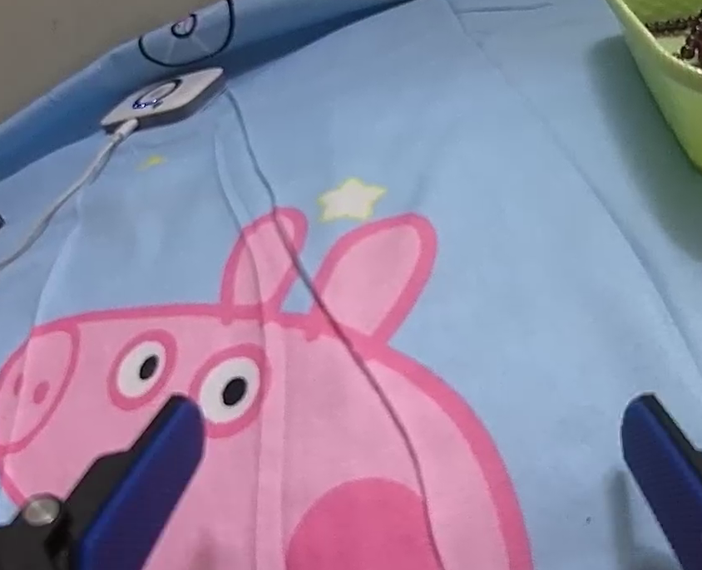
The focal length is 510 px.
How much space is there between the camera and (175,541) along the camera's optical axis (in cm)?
13.6

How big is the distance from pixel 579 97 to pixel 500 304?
0.403ft

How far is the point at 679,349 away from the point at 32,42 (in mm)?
463

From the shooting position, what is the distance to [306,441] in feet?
0.477

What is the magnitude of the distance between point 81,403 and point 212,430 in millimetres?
69

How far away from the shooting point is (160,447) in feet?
0.300

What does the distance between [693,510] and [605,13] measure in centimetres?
29.7

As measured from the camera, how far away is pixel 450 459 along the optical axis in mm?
129

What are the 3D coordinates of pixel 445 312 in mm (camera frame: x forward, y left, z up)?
(159, -29, -8)

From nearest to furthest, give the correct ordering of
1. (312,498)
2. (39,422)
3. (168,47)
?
1. (312,498)
2. (39,422)
3. (168,47)

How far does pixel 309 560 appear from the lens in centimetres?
12.2

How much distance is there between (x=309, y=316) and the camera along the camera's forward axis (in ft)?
0.572

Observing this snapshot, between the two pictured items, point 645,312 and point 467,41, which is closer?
point 645,312

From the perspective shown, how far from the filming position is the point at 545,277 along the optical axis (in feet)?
0.507

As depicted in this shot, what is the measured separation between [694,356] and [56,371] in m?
0.242

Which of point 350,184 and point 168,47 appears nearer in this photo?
point 350,184

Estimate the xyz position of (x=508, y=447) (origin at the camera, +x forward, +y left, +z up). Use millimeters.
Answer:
(125, -40, -43)

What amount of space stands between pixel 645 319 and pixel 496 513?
0.234 feet

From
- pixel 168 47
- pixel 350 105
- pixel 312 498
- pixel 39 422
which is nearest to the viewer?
pixel 312 498

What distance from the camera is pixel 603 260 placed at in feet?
0.494

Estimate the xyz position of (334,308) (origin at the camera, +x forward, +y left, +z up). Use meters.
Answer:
(0.173, 0.006, -0.008)

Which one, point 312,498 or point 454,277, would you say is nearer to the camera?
point 312,498

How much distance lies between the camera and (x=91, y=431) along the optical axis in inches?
6.80
